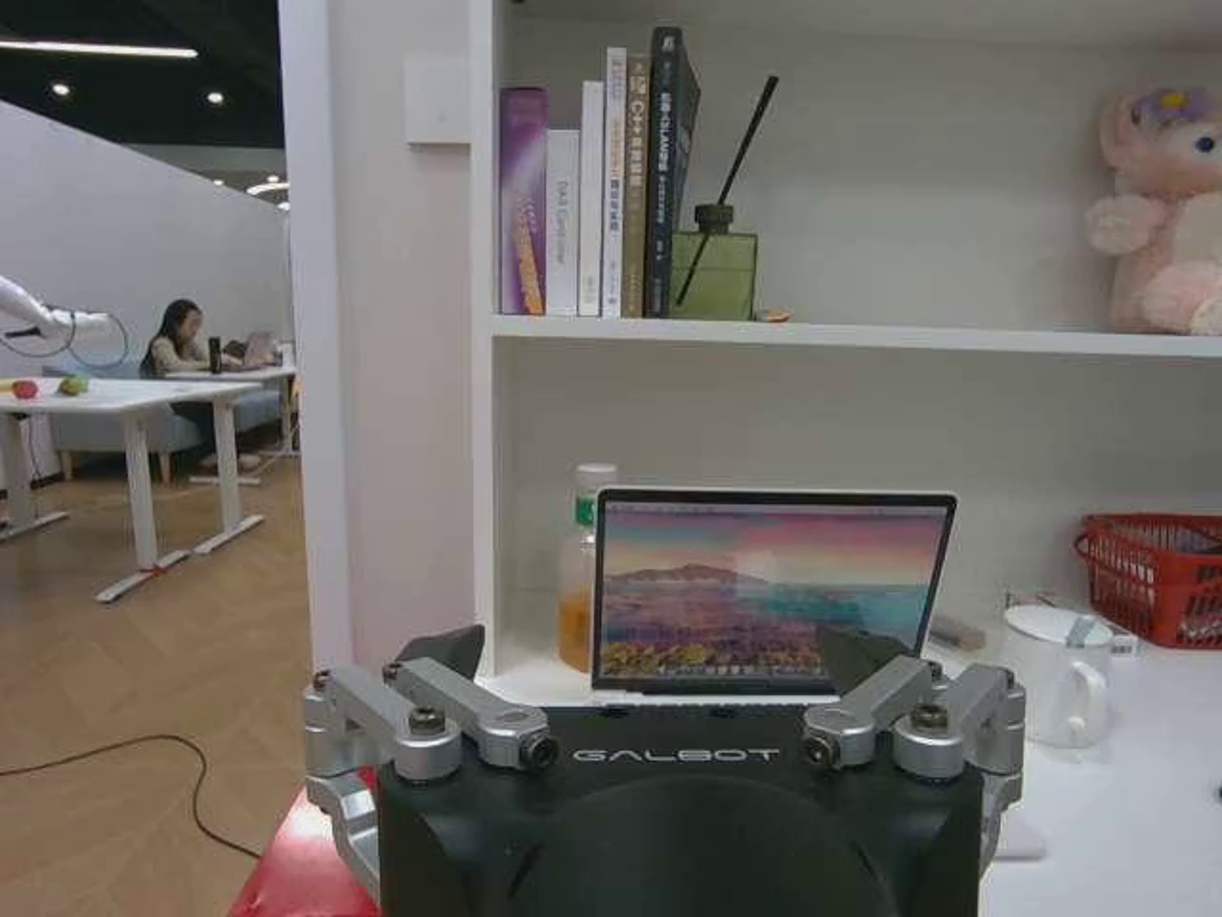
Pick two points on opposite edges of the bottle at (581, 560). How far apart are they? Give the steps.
Physical span ≈ 20.6 cm
Edges: (567, 663), (595, 464)
Span in the image = √((595 − 567)² + (663 − 464)²) = 201 px
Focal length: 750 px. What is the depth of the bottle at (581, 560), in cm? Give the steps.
Depth = focal length × physical span / span in the image = 750 × 20.6 / 201 = 76.9 cm
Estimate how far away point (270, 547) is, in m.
3.502
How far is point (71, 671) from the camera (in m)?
2.274
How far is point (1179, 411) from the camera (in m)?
0.945
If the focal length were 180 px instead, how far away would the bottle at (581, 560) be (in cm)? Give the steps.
Depth = focal length × physical span / span in the image = 180 × 20.6 / 201 = 18.4 cm
